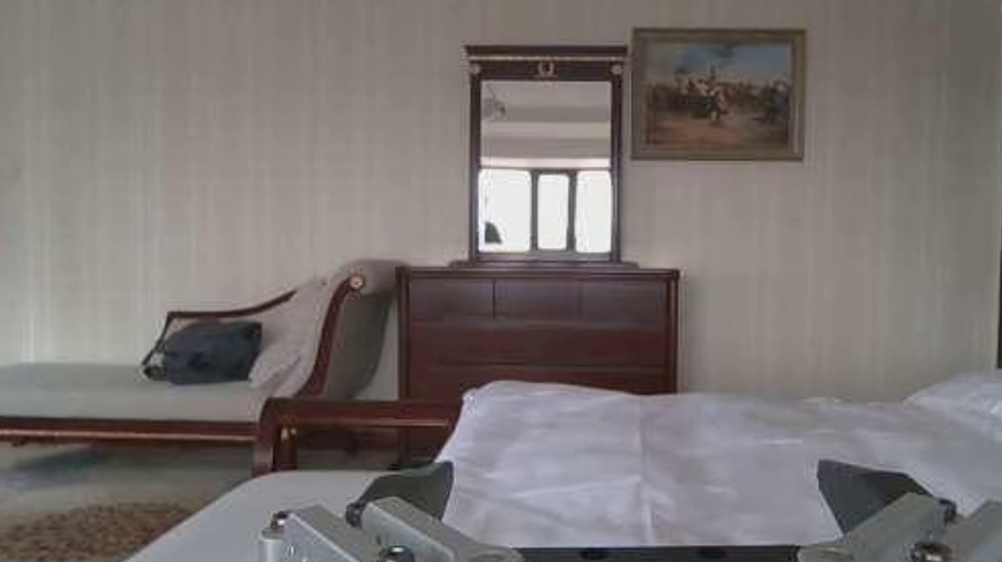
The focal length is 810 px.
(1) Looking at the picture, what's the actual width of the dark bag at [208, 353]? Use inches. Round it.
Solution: Probably around 10 inches.
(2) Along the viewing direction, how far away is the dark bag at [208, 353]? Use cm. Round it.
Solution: The dark bag at [208, 353] sits about 322 centimeters away.
